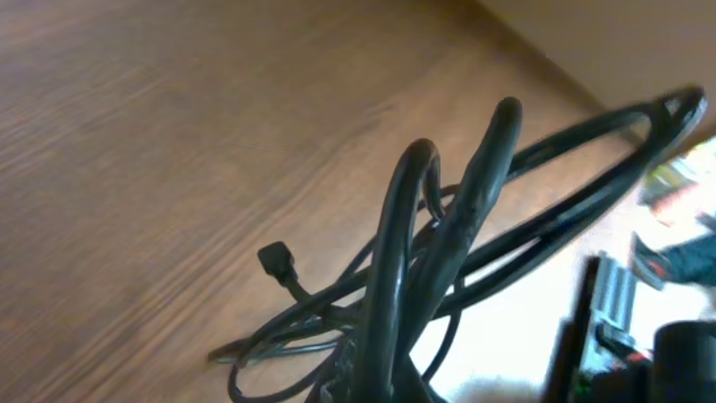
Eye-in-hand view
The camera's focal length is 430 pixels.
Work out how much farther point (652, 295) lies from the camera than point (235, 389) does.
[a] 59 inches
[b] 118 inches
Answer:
a
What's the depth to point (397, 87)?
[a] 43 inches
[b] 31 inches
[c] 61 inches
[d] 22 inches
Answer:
d
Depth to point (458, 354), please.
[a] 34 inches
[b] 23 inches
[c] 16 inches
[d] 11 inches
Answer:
c
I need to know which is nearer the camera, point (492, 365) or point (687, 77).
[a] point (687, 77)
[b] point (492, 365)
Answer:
b
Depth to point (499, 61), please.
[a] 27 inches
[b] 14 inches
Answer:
a
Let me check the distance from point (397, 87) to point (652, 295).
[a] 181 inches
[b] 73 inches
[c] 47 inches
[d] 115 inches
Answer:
b
